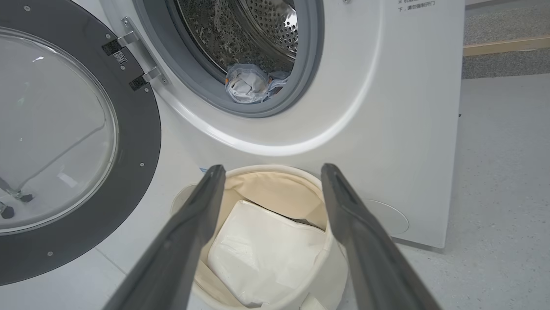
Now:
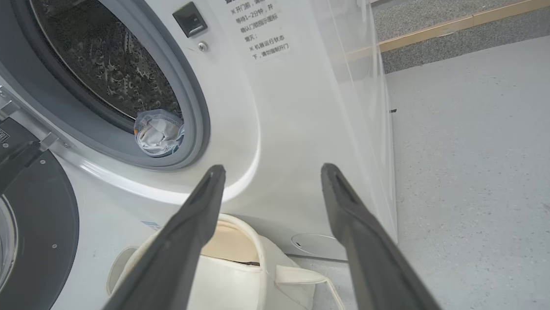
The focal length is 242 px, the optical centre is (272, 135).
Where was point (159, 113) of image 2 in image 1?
[250, 68]
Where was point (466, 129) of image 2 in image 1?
[532, 143]
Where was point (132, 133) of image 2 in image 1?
[221, 81]
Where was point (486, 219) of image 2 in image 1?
[539, 228]
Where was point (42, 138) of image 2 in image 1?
[146, 71]
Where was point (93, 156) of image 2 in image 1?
[183, 96]
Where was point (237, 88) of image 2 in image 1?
[360, 41]
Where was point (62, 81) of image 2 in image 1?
[176, 24]
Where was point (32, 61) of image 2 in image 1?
[160, 0]
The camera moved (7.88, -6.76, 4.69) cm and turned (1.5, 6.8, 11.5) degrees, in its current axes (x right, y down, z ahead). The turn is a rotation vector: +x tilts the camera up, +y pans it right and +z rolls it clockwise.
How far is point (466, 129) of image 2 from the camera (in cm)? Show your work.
In image 1: (532, 143)
Lens distortion: too large to triangulate
Estimated depth ~ 57.8 cm
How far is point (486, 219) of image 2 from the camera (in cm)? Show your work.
In image 1: (539, 228)
Lens distortion: too large to triangulate
Estimated depth ~ 42.7 cm
